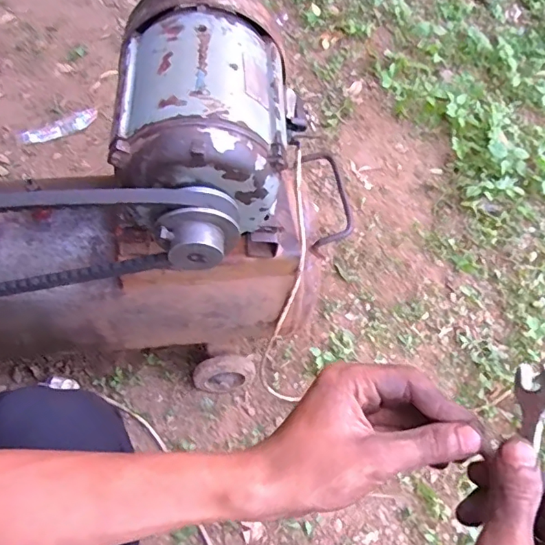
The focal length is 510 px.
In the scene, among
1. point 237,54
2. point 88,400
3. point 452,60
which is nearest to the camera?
point 88,400

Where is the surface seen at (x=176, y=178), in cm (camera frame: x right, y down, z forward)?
(-8.0, -7.8, 41.5)

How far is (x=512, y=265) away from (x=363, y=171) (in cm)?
34.3

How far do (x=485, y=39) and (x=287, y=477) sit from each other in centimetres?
140.4

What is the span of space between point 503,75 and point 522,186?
36.6cm

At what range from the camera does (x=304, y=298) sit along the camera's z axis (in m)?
0.644

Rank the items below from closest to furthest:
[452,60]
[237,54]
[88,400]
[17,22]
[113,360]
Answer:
[88,400] < [237,54] < [113,360] < [17,22] < [452,60]

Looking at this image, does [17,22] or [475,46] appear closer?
[17,22]

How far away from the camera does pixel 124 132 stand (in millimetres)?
415

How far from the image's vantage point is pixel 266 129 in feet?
1.409

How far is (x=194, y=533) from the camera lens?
69.4 cm

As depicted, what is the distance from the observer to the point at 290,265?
60.8 cm

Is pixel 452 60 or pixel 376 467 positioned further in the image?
pixel 452 60

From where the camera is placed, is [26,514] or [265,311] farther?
[265,311]

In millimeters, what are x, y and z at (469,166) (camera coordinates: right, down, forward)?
(411, -224, 1125)

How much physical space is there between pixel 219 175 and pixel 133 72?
0.131 meters

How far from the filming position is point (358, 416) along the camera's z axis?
300 mm

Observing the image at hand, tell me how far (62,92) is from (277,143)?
35.87 inches

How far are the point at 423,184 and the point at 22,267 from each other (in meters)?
0.855

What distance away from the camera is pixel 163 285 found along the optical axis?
57.8 cm

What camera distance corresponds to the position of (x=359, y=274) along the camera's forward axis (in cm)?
96.6

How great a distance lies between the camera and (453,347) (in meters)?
0.917

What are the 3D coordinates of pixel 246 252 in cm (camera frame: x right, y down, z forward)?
(-3.1, -2.2, 58.1)
